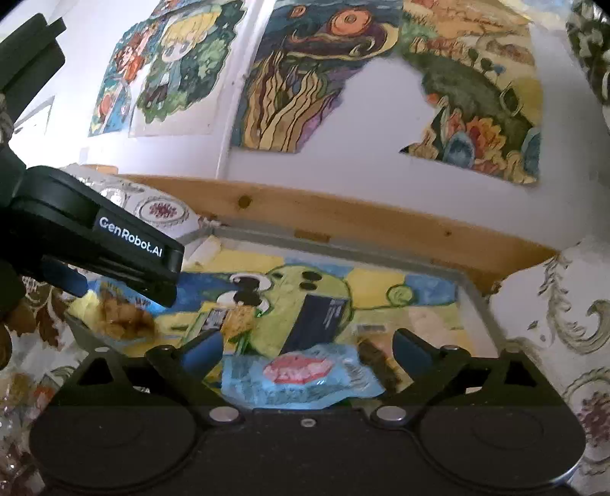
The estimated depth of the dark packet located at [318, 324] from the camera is 25 centimetres.
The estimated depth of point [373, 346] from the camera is 21 centimetres.
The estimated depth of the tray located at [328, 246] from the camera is 37 centimetres.
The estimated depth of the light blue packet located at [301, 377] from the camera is 16 centimetres.
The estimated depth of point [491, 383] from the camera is 6 centimetres.
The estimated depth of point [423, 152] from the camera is 39 centimetres.
